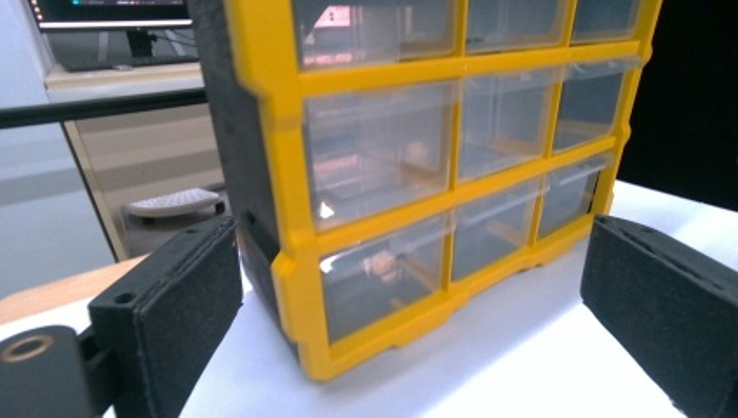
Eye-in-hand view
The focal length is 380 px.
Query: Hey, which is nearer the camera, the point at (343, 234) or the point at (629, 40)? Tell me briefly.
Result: It's the point at (343, 234).
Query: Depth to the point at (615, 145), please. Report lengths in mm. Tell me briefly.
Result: It's about 407mm away.
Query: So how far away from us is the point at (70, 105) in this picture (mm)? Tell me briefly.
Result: Depth: 859mm.
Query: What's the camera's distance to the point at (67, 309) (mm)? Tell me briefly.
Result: It's roughly 361mm from the lens.
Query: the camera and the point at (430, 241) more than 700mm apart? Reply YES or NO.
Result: NO.
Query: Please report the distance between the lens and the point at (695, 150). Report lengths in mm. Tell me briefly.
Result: Around 957mm.
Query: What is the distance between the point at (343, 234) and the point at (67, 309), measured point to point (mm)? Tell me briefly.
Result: Straight line: 313mm.
